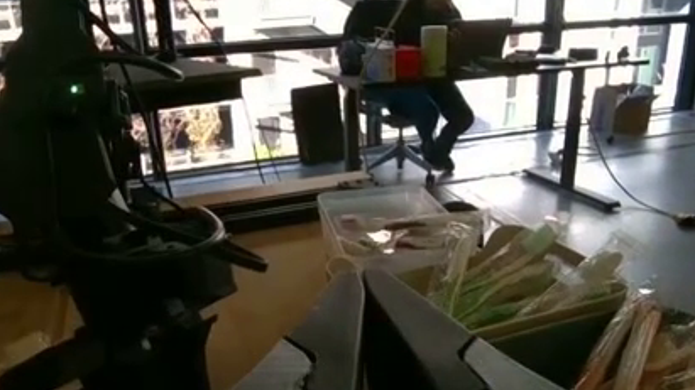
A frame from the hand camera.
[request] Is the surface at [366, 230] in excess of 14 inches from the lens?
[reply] Yes
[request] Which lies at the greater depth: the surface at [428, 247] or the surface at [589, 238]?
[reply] the surface at [589, 238]
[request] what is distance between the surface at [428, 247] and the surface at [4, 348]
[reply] Best guess: 15.2 inches.
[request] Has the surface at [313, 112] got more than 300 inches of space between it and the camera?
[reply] No
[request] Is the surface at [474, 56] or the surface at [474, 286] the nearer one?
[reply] Going with the surface at [474, 286].
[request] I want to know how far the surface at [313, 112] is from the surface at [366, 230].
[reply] Close to 111.0 inches.
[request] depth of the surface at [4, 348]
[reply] Roughly 18.0 inches.
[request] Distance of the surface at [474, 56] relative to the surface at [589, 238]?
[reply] Close to 40.1 inches.
